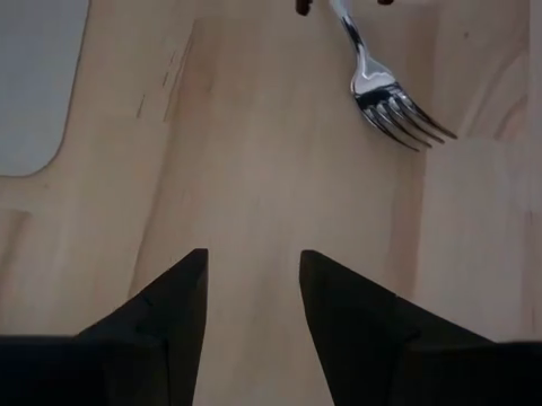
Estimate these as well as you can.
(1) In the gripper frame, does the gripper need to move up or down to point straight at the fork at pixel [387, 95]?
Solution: up
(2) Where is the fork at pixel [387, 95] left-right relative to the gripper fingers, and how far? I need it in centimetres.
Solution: 7.6 centimetres to the right
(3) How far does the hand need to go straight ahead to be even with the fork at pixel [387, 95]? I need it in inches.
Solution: approximately 4.2 inches
